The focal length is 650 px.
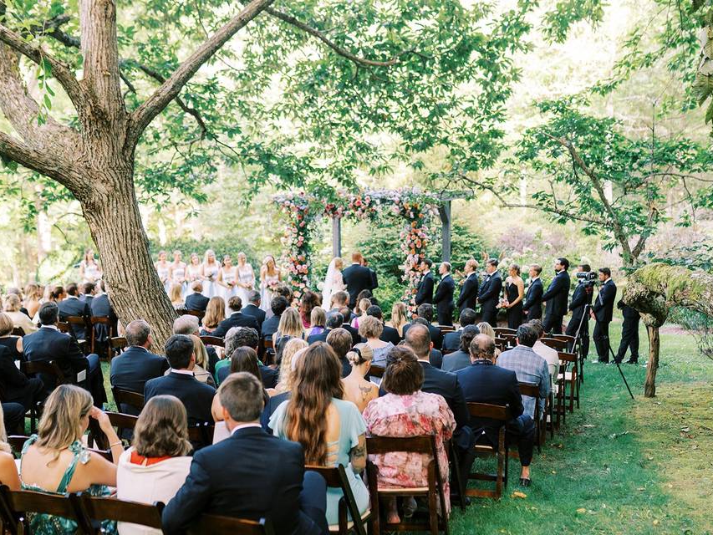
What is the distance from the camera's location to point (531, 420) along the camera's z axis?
601 cm

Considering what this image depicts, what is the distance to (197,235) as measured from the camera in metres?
31.7

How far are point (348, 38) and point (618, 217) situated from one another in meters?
4.80

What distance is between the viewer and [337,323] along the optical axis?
740cm

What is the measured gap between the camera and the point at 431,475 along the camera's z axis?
4.51 meters

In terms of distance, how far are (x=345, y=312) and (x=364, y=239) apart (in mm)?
11880

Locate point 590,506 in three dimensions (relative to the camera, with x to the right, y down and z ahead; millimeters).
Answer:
(1949, 1988, 5472)

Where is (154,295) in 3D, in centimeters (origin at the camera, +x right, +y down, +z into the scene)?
(-206, 29, 663)

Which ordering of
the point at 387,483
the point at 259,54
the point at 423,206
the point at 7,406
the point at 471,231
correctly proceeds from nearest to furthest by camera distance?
the point at 387,483
the point at 7,406
the point at 259,54
the point at 423,206
the point at 471,231

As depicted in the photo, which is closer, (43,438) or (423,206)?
(43,438)

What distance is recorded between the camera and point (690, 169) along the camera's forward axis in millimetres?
9932

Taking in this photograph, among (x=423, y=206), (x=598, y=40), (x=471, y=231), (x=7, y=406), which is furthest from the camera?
(x=598, y=40)

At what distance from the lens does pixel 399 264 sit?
19807mm

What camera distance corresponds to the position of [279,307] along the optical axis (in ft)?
27.5

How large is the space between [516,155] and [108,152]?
21.9 feet

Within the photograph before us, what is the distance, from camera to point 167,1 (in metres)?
10.7

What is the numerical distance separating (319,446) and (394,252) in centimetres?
1591

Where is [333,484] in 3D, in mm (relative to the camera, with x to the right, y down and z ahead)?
(-134, 1244, 3740)

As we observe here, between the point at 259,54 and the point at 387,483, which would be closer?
the point at 387,483

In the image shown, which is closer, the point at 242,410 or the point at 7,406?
the point at 242,410

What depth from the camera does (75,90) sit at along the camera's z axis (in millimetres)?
6053

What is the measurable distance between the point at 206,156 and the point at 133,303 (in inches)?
190

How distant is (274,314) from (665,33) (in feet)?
21.8
